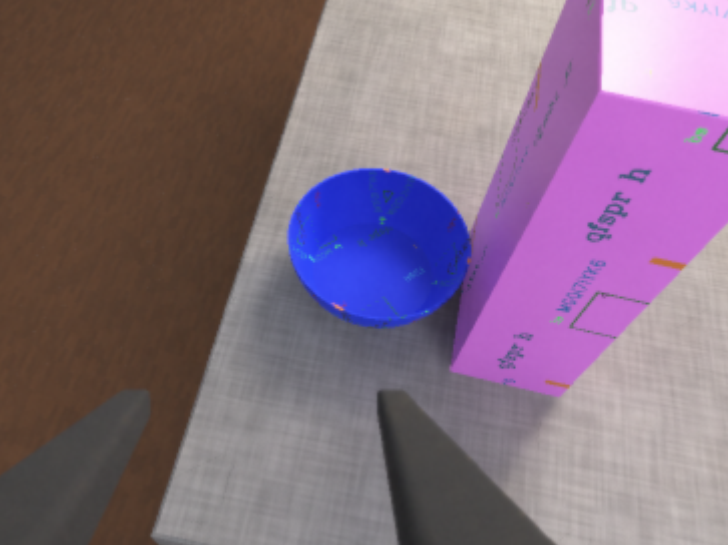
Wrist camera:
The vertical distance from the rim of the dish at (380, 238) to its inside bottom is 4 cm.
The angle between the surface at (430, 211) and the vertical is 20°.
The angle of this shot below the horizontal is 57°.
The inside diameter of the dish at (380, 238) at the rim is 11 cm.
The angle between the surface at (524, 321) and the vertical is 0°.
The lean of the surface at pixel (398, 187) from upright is 16°.
